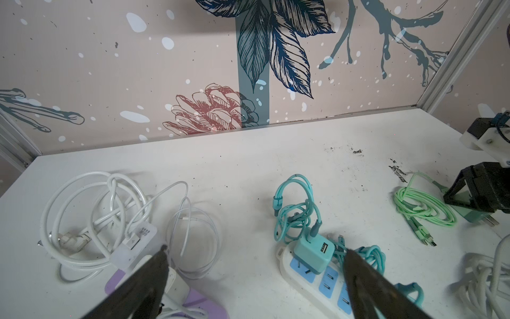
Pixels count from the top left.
[request] How far away is the white plugs at [138, 243] from the hand's fingertips? (in inches) A rough figure will do.
[reply] Right now, the white plugs at [138, 243] is 7 inches from the gripper tips.
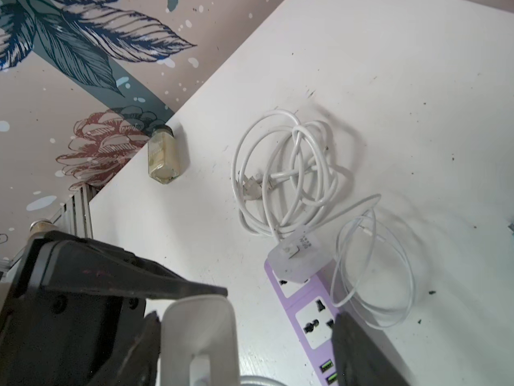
[request] How far away is the white plug at [297, 262] from the hand's fingertips? (in inches) A rough figure will do.
[reply] Right now, the white plug at [297, 262] is 7 inches from the gripper tips.
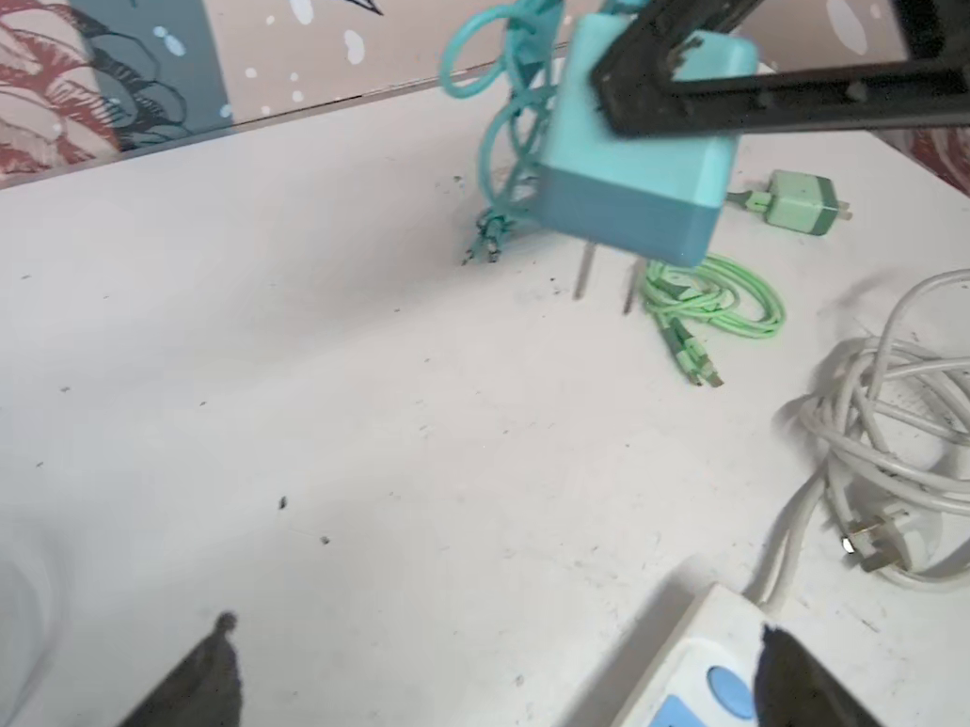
[request] How far away is the teal plug at [642, 178] from the hand's fingertips? (in inches) A rough figure will do.
[reply] Right now, the teal plug at [642, 178] is 4 inches from the gripper tips.
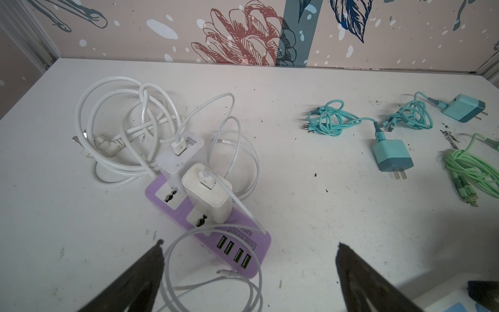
[request] How far away is the purple power strip at [260, 248] from the hand's fingertips? (in inches) A rough figure will do.
[reply] Right now, the purple power strip at [260, 248] is 4 inches from the gripper tips.
